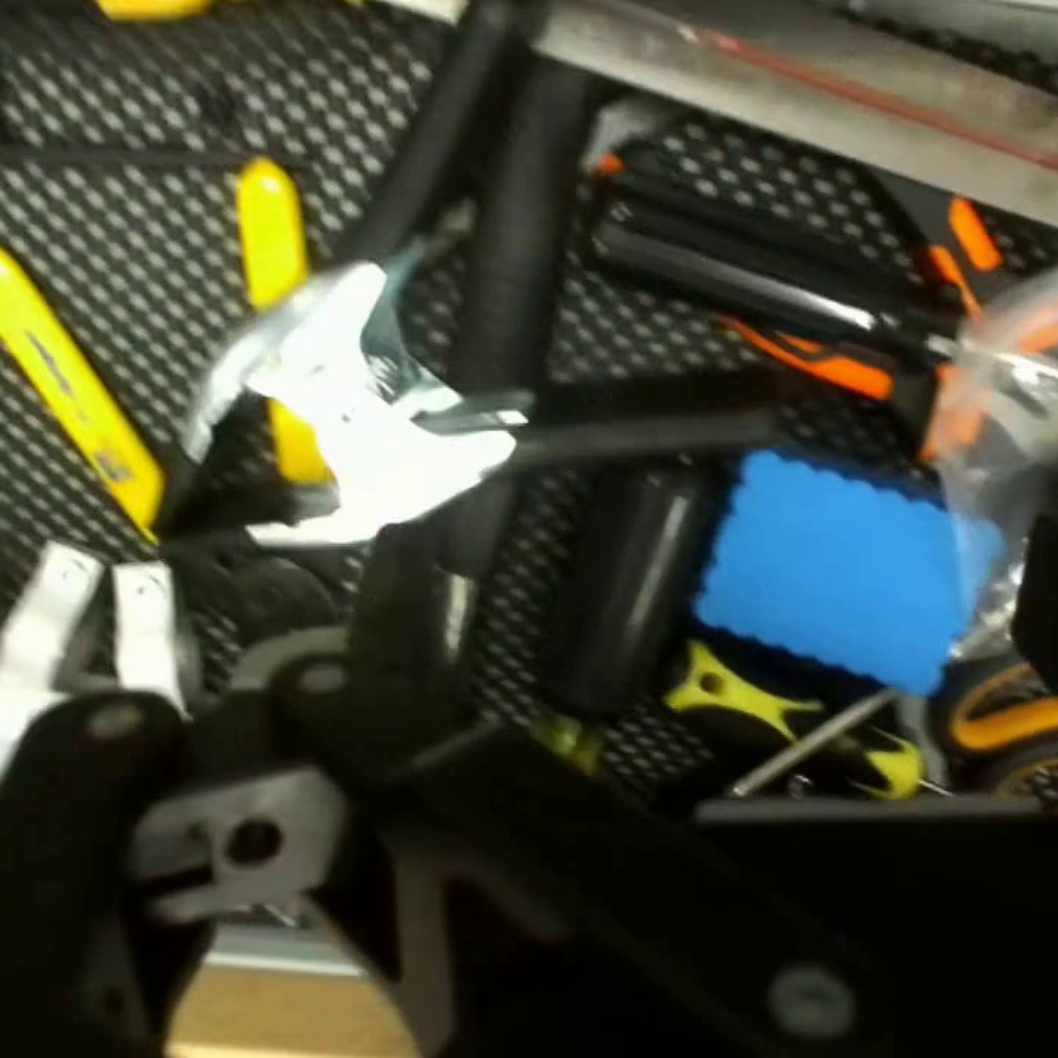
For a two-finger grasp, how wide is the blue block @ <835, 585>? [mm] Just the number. 63
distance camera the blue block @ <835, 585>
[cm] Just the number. 25.7
